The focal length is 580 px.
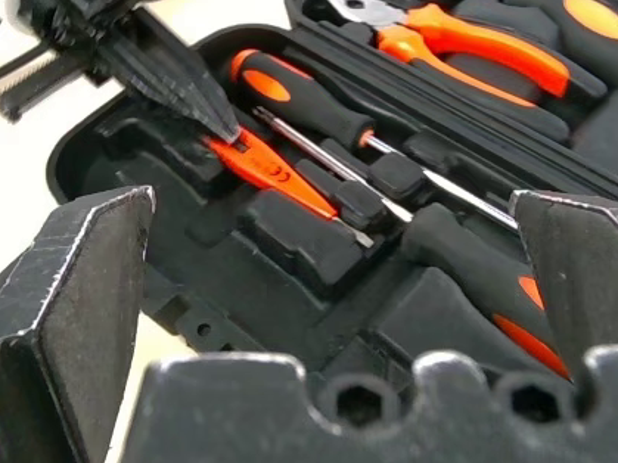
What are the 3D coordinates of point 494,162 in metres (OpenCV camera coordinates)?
(0.076, -0.028, 0.241)

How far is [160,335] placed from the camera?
0.232 meters

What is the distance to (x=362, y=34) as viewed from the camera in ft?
0.966

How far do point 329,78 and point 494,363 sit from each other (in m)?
0.150

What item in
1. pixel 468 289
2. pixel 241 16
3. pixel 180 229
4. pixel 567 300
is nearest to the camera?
pixel 567 300

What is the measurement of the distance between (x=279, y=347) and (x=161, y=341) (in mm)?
48

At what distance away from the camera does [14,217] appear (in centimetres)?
27.3

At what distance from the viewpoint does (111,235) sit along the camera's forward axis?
0.271 ft

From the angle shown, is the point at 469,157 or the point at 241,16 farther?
the point at 241,16

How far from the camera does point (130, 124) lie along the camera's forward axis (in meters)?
0.270

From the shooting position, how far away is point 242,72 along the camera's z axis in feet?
0.930

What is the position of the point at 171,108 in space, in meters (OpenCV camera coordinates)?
(-0.061, -0.055, 0.259)

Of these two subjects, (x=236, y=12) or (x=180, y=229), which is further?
(x=236, y=12)

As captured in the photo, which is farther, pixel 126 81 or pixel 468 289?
pixel 126 81

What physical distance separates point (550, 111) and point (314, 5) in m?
0.139

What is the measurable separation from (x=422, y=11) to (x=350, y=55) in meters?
0.049

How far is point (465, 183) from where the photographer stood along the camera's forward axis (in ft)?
0.807

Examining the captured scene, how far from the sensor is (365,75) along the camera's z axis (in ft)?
0.883

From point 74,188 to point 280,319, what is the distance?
11.0cm

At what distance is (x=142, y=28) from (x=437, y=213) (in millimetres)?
148

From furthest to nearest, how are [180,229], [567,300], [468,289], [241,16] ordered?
[241,16] → [180,229] → [468,289] → [567,300]

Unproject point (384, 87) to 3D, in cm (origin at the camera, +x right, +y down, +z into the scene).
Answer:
(3.4, -6.5, 26.4)

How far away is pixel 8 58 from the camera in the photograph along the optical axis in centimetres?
34.2
